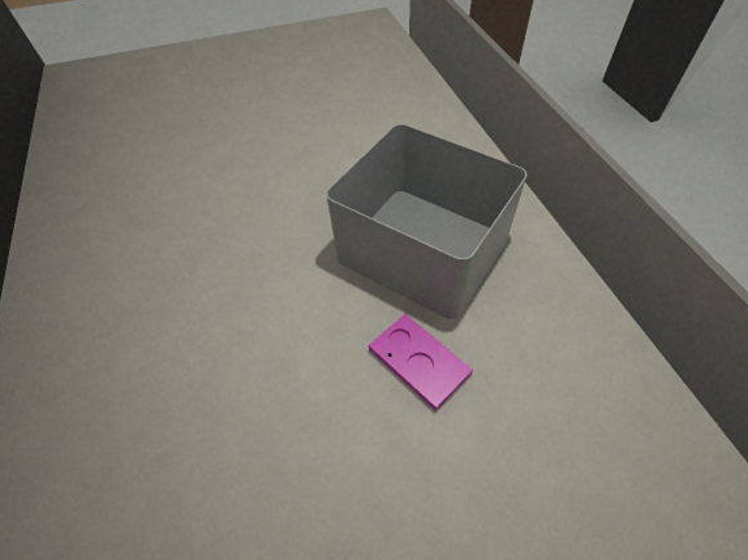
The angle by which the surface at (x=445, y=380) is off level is 0°.
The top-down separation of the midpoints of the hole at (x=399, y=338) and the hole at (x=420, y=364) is 0.063 m.
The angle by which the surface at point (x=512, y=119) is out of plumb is 0°.
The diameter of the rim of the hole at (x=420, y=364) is 0.047 m.
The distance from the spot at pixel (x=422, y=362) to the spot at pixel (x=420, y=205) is 0.400 m.
